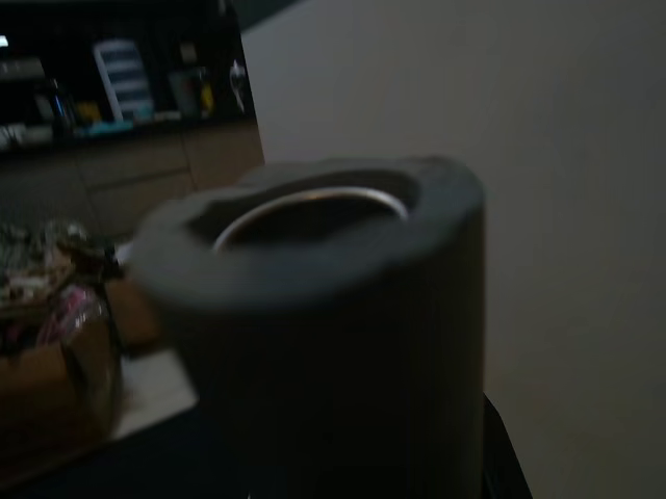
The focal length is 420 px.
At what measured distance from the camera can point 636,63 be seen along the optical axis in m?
0.377

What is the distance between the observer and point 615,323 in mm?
459

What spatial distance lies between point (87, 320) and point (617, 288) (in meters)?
1.214

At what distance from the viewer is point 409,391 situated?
0.100 meters

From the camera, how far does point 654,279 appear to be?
413 millimetres

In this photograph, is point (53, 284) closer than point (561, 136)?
No

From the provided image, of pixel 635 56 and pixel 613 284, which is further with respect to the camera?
pixel 613 284

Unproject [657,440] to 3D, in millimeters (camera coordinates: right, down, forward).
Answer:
(355, 216, 457)

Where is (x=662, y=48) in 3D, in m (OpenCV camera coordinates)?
(0.282, -0.166, 0.359)

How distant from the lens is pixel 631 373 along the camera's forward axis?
46.0cm

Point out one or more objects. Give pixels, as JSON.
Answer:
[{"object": "handle", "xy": [322, 312]}]

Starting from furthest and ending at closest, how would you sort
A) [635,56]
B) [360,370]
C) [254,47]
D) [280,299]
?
[254,47] > [635,56] > [280,299] > [360,370]

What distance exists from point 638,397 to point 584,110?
0.318 meters

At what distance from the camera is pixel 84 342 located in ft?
3.692

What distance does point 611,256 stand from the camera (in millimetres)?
442

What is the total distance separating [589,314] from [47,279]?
135.1 centimetres

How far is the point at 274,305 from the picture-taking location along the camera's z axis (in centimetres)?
12.7

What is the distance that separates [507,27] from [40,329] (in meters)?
1.242
